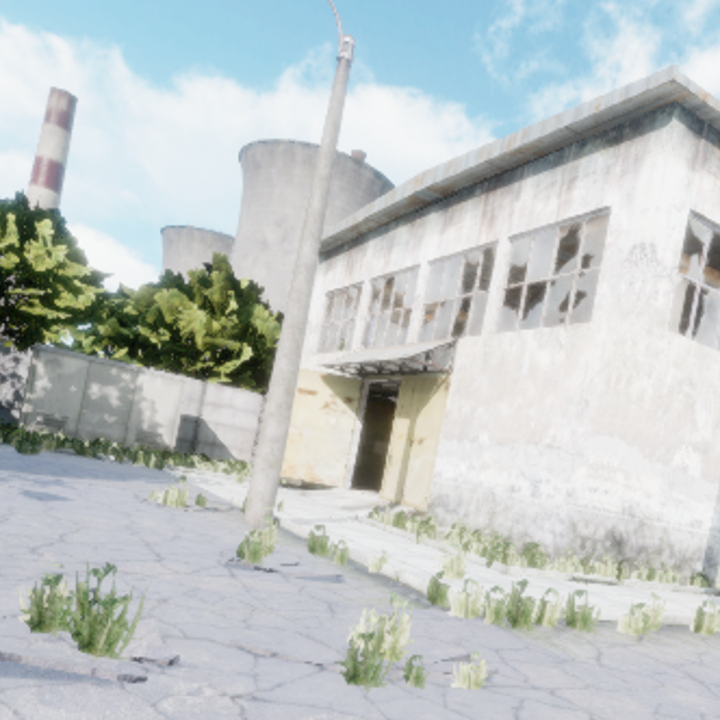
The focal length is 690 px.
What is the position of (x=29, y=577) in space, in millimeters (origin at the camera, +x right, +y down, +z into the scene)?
(-2731, 1858, 5904)

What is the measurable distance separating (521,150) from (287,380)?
9719 mm

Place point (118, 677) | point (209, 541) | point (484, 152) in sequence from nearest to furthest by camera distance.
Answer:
point (118, 677) < point (209, 541) < point (484, 152)

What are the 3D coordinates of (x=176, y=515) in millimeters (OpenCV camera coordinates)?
(-3038, 2686, 11823)

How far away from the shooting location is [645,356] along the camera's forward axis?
14004 millimetres

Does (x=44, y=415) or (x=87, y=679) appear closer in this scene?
(x=87, y=679)

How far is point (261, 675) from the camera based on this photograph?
4.28 metres

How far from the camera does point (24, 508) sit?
9.71 meters

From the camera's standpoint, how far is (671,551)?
14.2 meters

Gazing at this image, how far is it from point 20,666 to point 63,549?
3.67 meters

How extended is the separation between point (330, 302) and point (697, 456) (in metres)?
19.1

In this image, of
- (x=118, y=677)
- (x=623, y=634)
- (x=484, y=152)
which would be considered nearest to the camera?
(x=118, y=677)

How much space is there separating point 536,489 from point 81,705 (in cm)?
1300

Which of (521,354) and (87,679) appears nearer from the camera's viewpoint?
(87,679)

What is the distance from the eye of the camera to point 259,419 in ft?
112

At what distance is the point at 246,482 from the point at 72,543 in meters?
16.6

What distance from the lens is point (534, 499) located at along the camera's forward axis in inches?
596

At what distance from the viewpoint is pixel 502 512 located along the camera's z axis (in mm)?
16040

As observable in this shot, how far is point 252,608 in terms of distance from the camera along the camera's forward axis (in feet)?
19.9

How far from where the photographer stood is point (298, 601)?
260 inches

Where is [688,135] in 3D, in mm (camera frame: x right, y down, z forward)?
(6928, -4591, 14730)

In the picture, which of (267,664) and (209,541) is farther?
(209,541)

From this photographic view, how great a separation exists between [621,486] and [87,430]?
20899 millimetres
